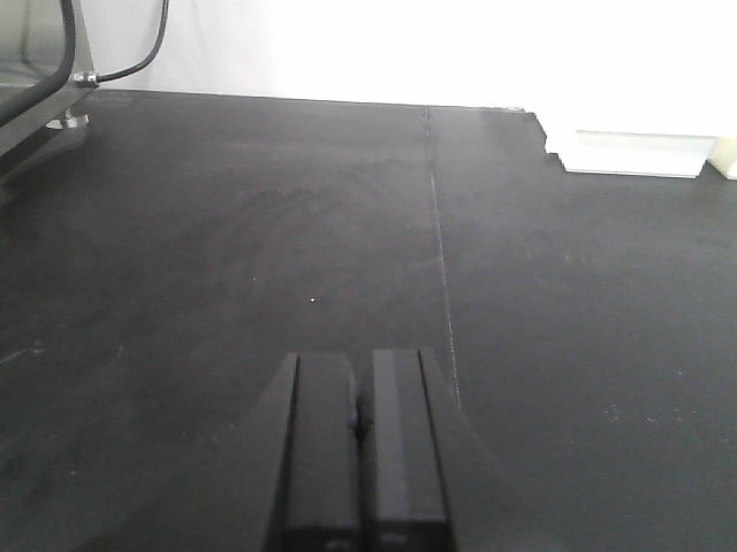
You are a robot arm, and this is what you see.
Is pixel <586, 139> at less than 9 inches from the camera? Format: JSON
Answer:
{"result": false}
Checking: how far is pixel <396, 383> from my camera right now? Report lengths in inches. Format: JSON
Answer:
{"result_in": 3.9}
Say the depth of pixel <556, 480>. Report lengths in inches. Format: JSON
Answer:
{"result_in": 10.9}
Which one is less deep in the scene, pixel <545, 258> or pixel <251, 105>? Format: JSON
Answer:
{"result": "pixel <545, 258>"}
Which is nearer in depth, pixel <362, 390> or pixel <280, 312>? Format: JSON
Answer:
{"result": "pixel <362, 390>"}
